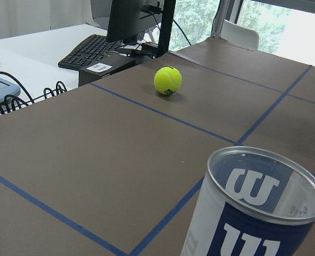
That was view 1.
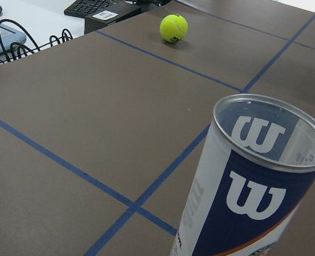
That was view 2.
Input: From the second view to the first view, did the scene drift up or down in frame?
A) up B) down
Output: B
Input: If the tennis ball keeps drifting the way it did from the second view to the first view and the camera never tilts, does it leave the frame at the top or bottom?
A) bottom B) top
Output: A
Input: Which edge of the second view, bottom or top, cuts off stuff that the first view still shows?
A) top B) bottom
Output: A
